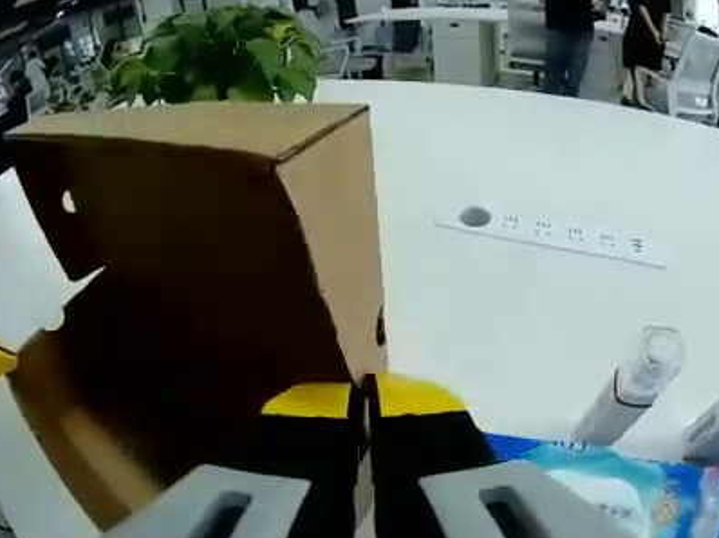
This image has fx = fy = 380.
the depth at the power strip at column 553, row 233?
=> 410 mm.
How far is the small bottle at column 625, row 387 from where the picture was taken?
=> 170 mm.
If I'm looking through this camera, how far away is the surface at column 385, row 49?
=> 3919 mm.
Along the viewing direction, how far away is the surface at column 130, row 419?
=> 282 mm.
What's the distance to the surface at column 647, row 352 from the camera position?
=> 154 mm.
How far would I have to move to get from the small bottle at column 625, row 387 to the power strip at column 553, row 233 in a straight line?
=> 276 mm.
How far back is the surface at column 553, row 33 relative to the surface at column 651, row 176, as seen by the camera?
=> 1493 mm.
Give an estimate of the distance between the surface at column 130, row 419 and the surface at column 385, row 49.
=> 4559 mm.
